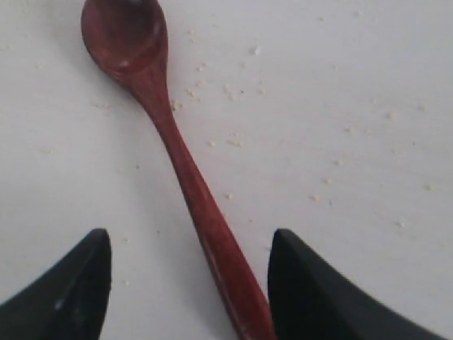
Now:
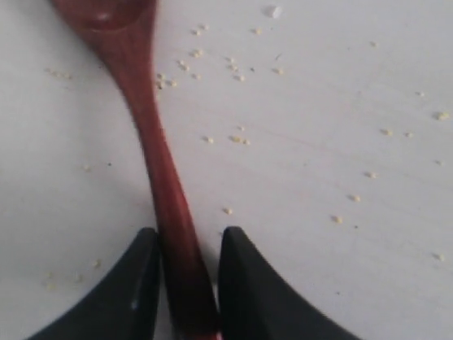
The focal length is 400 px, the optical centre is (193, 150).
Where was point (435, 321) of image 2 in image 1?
[400, 273]
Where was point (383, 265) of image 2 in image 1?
[353, 230]
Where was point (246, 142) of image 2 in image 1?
[239, 144]
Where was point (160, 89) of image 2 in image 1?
[174, 110]
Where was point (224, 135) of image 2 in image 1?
[223, 140]
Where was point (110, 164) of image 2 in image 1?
[138, 167]
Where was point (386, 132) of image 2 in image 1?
[349, 131]
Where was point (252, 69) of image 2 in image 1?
[242, 92]
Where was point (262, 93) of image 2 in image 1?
[250, 108]
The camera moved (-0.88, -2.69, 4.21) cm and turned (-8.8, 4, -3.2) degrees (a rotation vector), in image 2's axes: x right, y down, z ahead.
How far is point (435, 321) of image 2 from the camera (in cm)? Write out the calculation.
In image 1: (400, 273)
Lens distortion: small
With the camera's turn undone = (400, 273) rotated by (8.8, -4, 3.2) degrees = (354, 215)
Shift in y = 215 − 321 = -106 px
Pixels from centre = 215 − 150 = 65 px
Depth = (focal length × move down − pixels from centre × move ahead) ÷ shift = (400 × (-2.69) − 65 × 4.21) ÷ (-106) = (-1076 − 273.65) ÷ (-106) = -1349.65 ÷ (-106) = 12.7 cm
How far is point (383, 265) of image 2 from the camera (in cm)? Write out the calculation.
In image 1: (353, 230)
Lens distortion: small
With the camera's turn undone = (353, 230) rotated by (8.8, -4, 3.2) degrees = (316, 174)
Shift in y = 174 − 265 = -91 px
Pixels from centre = 174 − 150 = 24 px
Depth = (focal length × move down − pixels from centre × move ahead) ÷ shift = (400 × (-2.69) − 24 × 4.21) ÷ (-91) = (-1076 − 101.04) ÷ (-91) = -1177.04 ÷ (-91) = 12.9 cm
